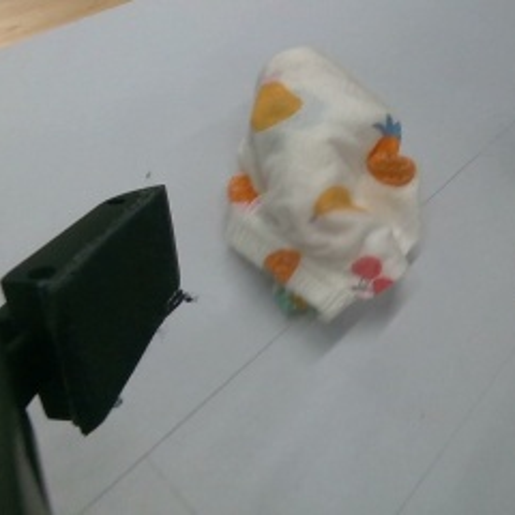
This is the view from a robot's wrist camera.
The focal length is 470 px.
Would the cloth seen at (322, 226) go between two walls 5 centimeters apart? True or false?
false
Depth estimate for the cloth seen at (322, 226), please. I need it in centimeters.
21.7
